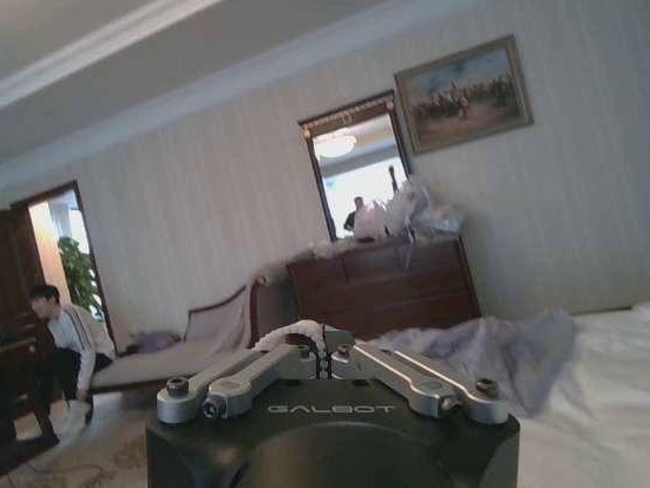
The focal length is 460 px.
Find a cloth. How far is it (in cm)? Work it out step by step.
Location: (77, 332)
Opposite edges: (70, 349), (106, 330)
Apparent span = sqrt((106 - 70)^2 + (349 - 330)^2) = 41 px
True span: about 31.5 cm
Distance from the camera = focal length * true span / apparent span = 460 * 31.5 / 41 = 353.4 cm
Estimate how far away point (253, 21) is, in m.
3.05
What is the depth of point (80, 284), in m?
4.61
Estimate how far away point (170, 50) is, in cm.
315.4
